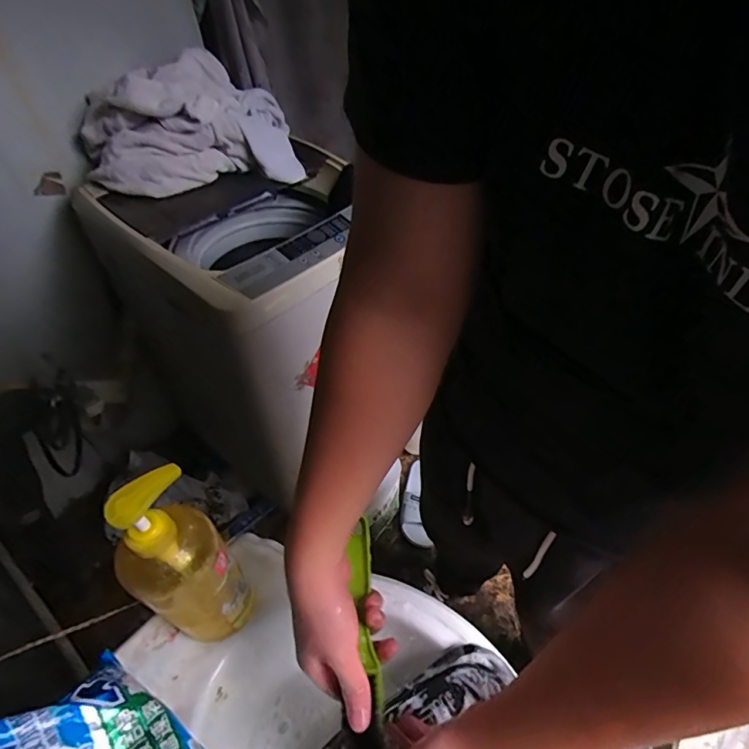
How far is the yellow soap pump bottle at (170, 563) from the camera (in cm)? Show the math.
Endpoints: (124, 484), (220, 640)
True size ≈ 17.8 cm
Apparent size = √((220 - 124)² + (640 - 484)²) = 183 px
Focal length ≈ 460 px
Distance = focal length · true size / apparent size = 460 · 17.8 / 183 = 44.7 cm
